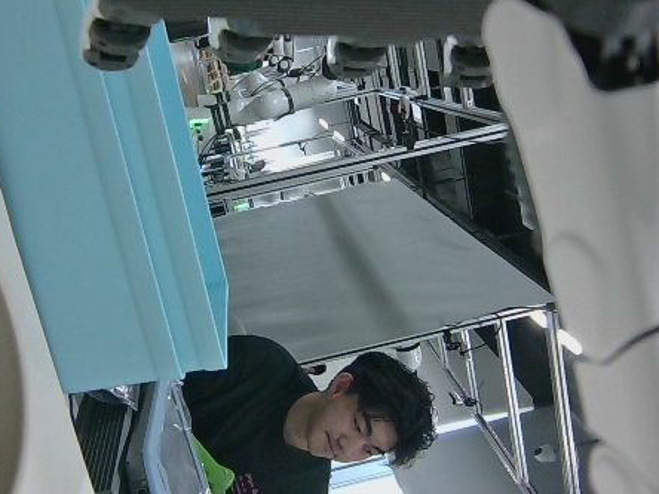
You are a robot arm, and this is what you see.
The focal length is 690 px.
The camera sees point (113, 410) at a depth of 76.3 cm.
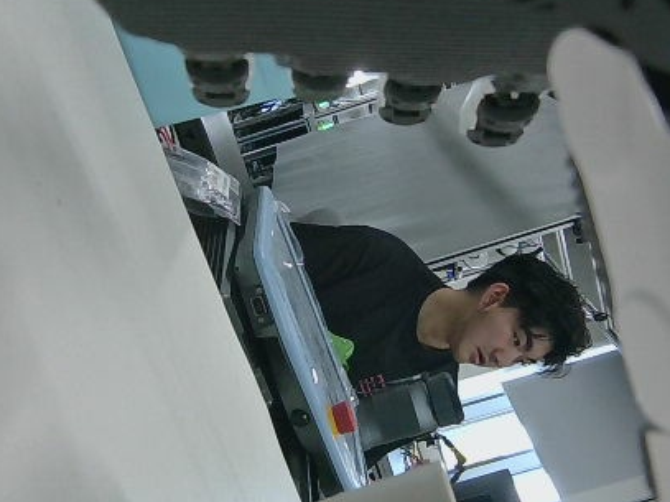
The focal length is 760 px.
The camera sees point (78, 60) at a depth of 31.0 cm.
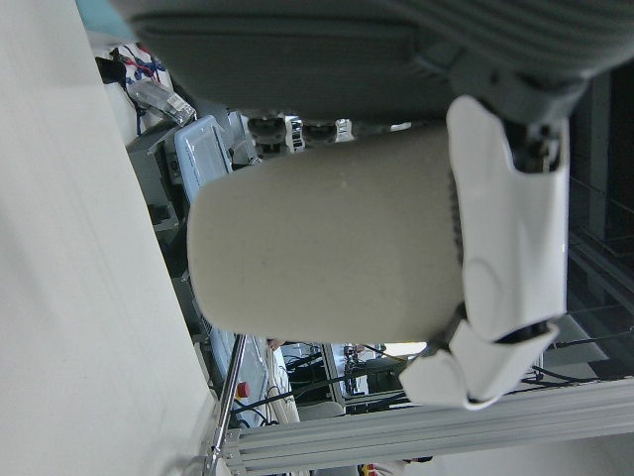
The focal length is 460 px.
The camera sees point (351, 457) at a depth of 61.2 cm.
